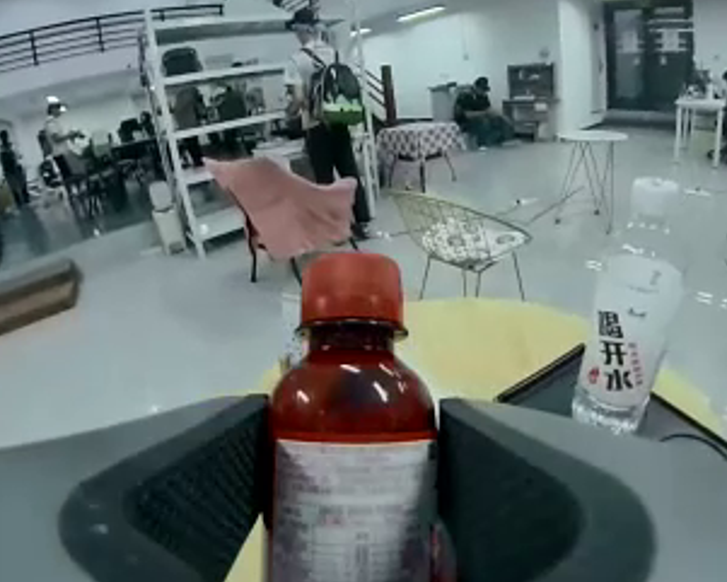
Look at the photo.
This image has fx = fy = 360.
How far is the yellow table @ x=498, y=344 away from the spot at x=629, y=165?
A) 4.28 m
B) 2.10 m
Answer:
A
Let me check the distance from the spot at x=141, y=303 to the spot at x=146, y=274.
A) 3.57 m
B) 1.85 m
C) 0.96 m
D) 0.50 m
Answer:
D
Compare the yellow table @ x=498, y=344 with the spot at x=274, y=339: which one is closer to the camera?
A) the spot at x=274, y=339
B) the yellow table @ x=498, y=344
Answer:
B
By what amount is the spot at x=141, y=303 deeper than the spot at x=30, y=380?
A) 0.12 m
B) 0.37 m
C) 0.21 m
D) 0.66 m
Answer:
D
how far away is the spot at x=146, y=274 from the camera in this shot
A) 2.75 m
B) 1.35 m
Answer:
A
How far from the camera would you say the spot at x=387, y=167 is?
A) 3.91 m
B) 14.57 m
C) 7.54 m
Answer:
A
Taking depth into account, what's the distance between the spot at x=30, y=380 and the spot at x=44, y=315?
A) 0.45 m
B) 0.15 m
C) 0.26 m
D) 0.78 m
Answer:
D
